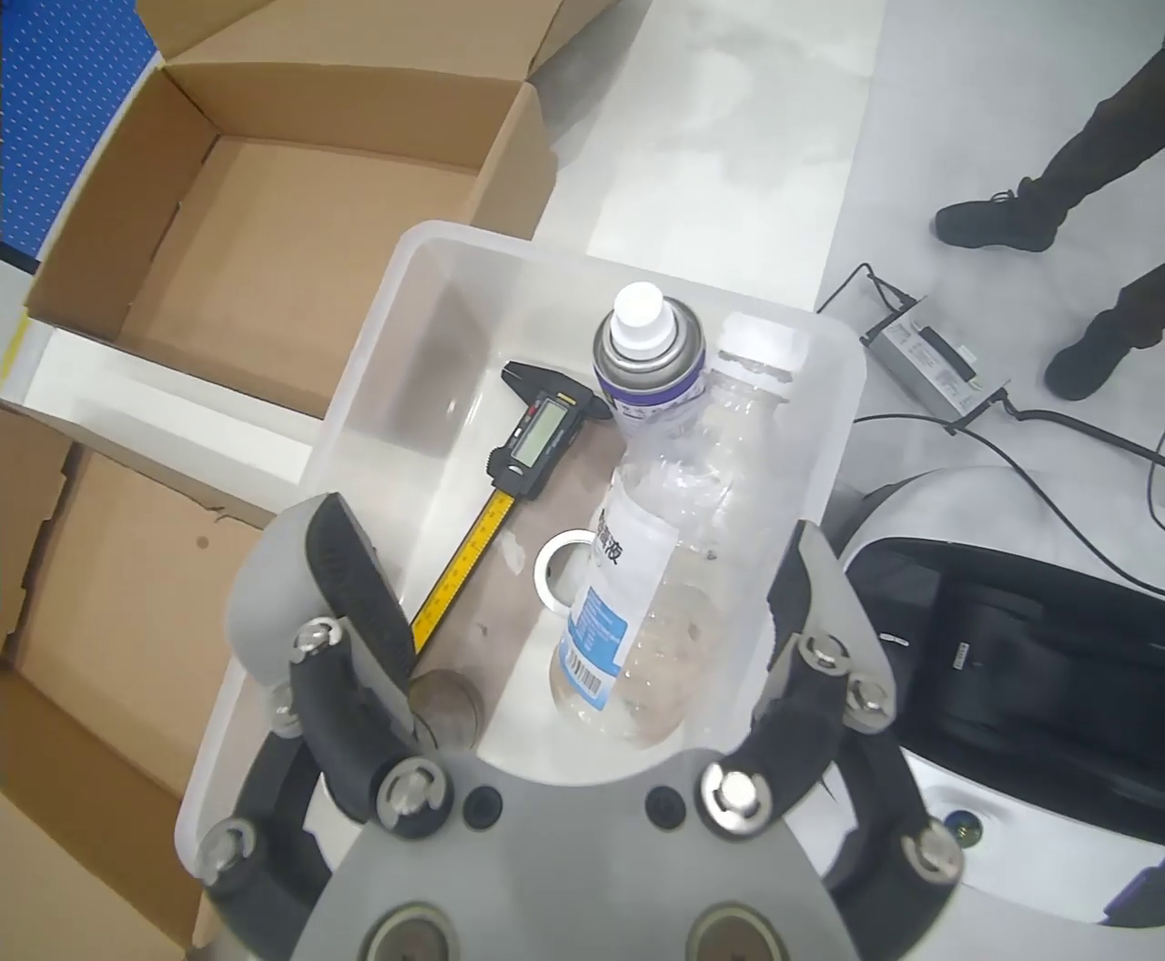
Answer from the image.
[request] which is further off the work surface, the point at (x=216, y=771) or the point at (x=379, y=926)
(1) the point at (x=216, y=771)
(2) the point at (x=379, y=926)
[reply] 2
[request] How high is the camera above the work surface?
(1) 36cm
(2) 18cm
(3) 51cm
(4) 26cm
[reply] 4
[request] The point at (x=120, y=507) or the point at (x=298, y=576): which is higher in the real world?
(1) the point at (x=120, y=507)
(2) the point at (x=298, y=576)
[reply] 2
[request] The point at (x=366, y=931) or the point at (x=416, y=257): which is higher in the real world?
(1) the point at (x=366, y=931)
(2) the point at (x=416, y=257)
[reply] 1
